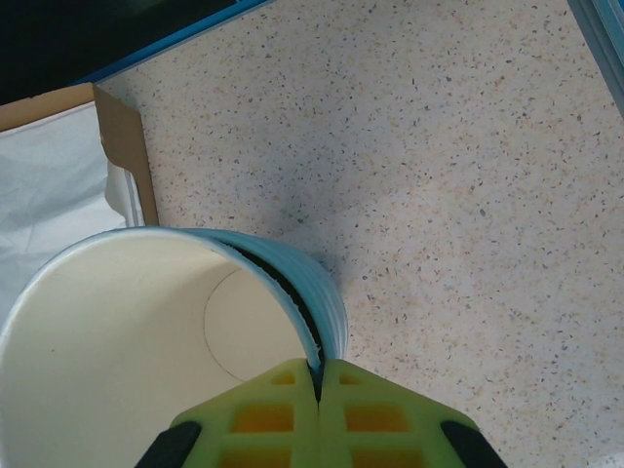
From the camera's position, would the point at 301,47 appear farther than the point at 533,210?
Yes

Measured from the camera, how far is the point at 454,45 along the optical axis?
0.292m

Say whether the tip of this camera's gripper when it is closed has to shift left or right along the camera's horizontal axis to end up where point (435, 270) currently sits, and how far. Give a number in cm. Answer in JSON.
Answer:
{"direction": "right", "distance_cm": 8.9}

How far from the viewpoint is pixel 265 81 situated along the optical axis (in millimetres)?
315

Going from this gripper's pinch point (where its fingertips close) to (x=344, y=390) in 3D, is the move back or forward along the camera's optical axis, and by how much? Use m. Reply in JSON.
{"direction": "back", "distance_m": 0.020}

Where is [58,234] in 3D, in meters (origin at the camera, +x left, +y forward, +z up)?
(0.192, 0.285, 0.003)

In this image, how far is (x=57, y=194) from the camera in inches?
11.36

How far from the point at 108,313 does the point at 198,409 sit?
0.074m

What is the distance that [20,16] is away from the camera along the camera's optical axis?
282 millimetres

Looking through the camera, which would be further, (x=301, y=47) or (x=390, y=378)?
(x=301, y=47)

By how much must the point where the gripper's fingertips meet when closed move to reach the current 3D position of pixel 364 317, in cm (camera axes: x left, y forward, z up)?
(-3.7, 19.6, -2.6)

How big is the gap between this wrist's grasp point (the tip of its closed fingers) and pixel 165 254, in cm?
6.5

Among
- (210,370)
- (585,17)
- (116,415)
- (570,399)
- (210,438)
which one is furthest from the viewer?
(585,17)

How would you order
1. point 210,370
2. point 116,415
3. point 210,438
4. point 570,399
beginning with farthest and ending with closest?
point 570,399 > point 210,370 > point 116,415 > point 210,438

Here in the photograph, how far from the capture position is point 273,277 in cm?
9.0

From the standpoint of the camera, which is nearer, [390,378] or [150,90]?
[390,378]

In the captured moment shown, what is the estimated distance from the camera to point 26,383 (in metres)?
0.103

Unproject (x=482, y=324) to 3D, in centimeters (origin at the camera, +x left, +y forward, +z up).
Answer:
(-12.2, 27.5, -6.2)

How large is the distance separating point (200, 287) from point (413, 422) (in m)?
0.125

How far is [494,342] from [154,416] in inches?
9.13

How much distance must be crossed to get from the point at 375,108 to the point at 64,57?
0.274 meters

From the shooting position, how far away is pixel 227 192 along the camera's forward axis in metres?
0.314

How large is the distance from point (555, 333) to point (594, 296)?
0.037 m

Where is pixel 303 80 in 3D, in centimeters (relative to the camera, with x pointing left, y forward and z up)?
(0.8, 31.0, 12.8)

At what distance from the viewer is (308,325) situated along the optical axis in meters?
0.088

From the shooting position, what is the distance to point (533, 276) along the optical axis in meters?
0.271
